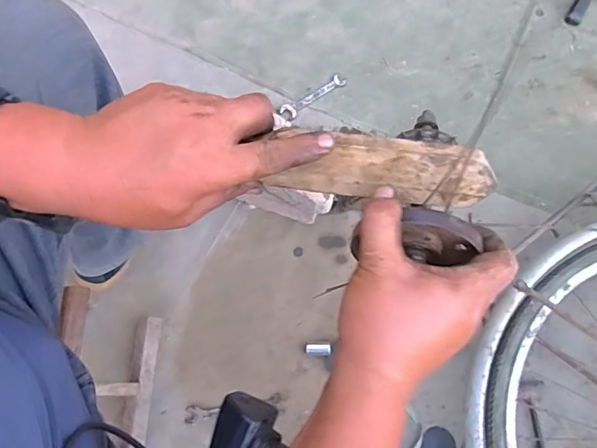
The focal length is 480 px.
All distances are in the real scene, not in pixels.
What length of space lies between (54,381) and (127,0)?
90.7 centimetres

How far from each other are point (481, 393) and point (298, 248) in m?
0.369

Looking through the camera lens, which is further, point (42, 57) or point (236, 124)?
point (42, 57)

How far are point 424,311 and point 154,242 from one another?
0.667 metres

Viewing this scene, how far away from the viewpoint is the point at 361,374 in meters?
0.276

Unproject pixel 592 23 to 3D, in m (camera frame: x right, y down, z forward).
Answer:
(0.621, -0.423, 1.014)

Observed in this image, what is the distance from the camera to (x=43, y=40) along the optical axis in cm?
41.2

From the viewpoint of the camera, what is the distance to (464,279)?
0.965 ft

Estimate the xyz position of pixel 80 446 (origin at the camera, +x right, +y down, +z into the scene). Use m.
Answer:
(-0.157, 0.160, 0.348)

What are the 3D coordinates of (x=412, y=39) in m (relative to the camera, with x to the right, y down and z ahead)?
(0.235, -0.383, 0.995)

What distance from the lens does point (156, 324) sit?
2.608 feet

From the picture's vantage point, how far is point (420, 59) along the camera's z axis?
984mm

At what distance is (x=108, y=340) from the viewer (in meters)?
0.779

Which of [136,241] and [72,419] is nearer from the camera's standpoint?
[72,419]

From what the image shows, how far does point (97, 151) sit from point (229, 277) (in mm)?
568

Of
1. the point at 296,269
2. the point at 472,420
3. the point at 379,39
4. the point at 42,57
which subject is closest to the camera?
the point at 42,57

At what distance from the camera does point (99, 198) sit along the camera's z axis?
0.918ft

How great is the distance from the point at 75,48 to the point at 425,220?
34.8cm

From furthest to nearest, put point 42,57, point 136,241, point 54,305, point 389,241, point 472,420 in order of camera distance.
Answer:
1. point 136,241
2. point 472,420
3. point 54,305
4. point 42,57
5. point 389,241

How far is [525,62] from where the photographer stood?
97.0cm

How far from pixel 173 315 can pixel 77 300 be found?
29.5 cm

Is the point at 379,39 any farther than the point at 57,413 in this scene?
Yes

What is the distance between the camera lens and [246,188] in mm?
339
